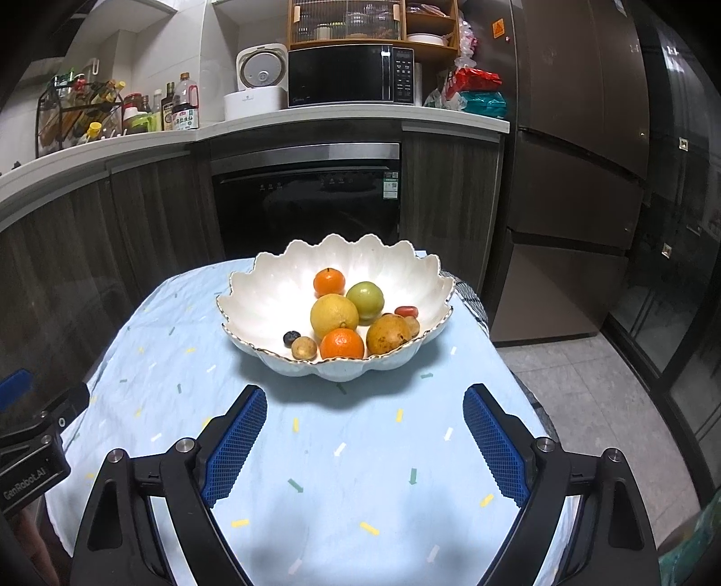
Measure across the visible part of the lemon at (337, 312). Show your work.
Actual size ≈ 5.2 cm
Edges: (310, 320), (356, 308)
Size in the image = √((356 − 310)² + (320 − 308)²) = 48 px
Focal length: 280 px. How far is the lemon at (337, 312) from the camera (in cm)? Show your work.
Distance from the camera = focal length × actual size ÷ size in the image = 280 × 5.2 ÷ 48 = 30.3 cm
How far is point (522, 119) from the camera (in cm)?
57.4
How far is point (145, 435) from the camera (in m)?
0.200
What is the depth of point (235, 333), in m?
0.267
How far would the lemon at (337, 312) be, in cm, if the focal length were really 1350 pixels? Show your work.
Distance from the camera = focal length × actual size ÷ size in the image = 1350 × 5.2 ÷ 48 = 146.2 cm
